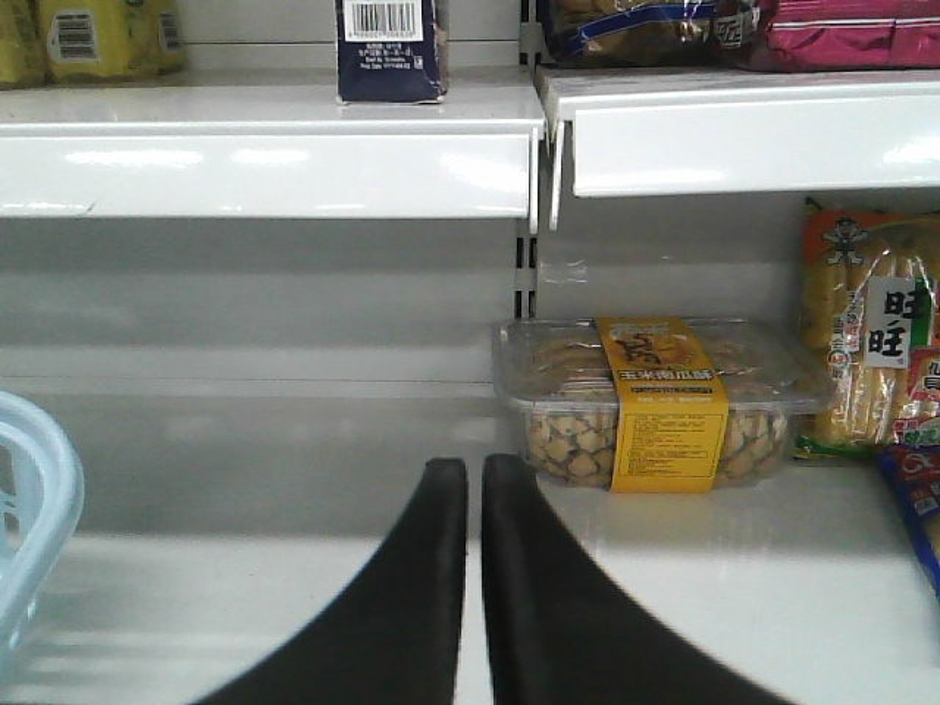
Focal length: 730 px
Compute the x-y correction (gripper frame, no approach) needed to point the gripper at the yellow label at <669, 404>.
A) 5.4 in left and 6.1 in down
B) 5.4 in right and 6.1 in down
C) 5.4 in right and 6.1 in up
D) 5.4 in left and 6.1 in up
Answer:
B) 5.4 in right and 6.1 in down
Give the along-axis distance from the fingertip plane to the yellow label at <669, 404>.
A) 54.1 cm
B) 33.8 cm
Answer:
B) 33.8 cm
